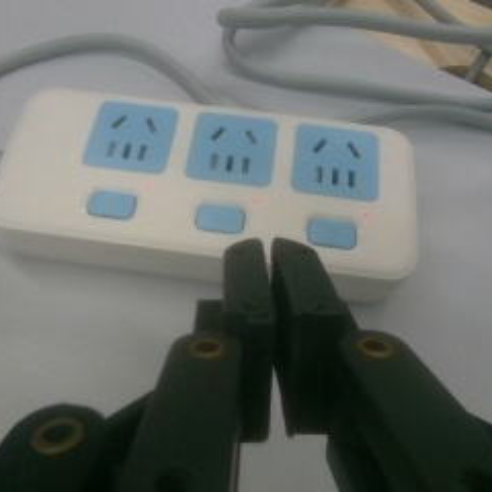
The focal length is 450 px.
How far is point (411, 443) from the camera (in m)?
0.052
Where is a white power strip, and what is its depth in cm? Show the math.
Position in the image: (138, 181)
Edges: (0, 163), (414, 220)
Apparent size = sqrt((414 - 0)^2 + (220 - 163)^2) = 418 px
Actual size: about 16.3 cm
Distance from the camera = focal length * actual size / apparent size = 450 * 16.3 / 418 = 17.5 cm
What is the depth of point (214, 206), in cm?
17.0
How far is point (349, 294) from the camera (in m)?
0.177
